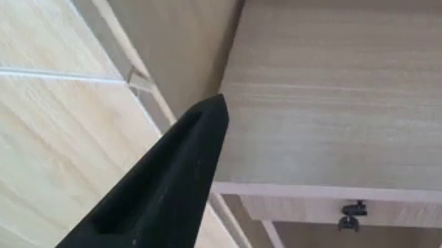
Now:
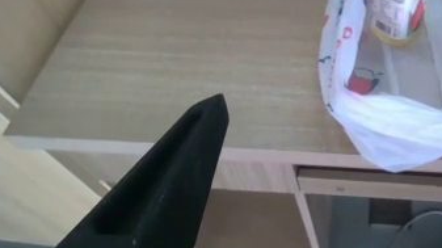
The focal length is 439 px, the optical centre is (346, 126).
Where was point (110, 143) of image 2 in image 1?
[312, 189]
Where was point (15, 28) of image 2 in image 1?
[191, 64]
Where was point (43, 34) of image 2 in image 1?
[208, 68]
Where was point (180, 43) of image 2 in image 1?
[354, 77]
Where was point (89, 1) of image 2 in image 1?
[244, 31]
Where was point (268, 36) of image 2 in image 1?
out of view
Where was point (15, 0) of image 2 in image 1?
[192, 35]
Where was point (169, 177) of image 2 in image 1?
on the gripper
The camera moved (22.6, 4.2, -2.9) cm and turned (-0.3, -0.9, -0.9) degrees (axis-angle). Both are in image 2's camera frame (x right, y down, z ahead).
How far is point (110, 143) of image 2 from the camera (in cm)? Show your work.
Match in image 1: (312, 189)
Lens distortion: small
Corrected for the turn = (312, 189) rotated by (0.3, 0.9, 0.9) degrees = (318, 186)
Shift in x = 318 - 110 = 208 px
Pixels from centre = 318 - 346 = -28 px
Depth = (focal length · move right - pixels from centre · move ahead) / shift = (439 · 22.6 - (-28) · (-2.9)) / 208 = (9921.4 - 81.2) / 208 = 9840.2 / 208 = 47.3 cm
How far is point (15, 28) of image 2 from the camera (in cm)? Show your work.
Match in image 1: (191, 64)
Lens distortion: small
Corrected for the turn = (191, 64) rotated by (0.3, 0.9, 0.9) degrees = (200, 60)
Shift in x = 200 - 15 = 185 px
Pixels from centre = 200 - 346 = -146 px
Depth = (focal length · move right - pixels from centre · move ahead) / shift = (439 · 22.6 - (-146) · (-2.9)) / 185 = (9921.4 - 423.4) / 185 = 9498 / 185 = 51.3 cm
